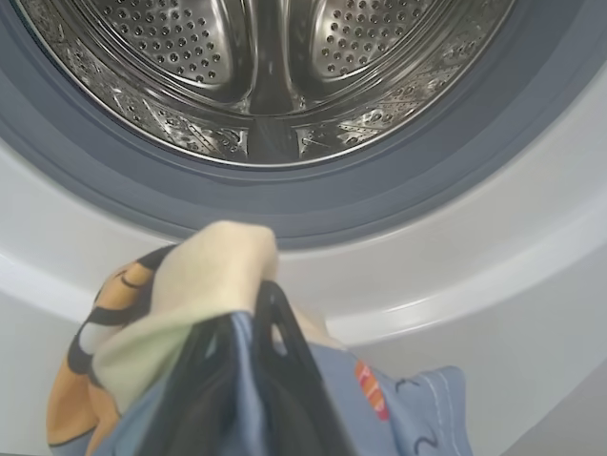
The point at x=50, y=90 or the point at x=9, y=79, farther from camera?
The point at x=50, y=90

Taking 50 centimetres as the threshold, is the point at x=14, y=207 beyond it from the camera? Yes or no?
No

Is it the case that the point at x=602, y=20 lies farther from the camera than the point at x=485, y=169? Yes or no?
No

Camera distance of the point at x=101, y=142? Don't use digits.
Twenty-six centimetres

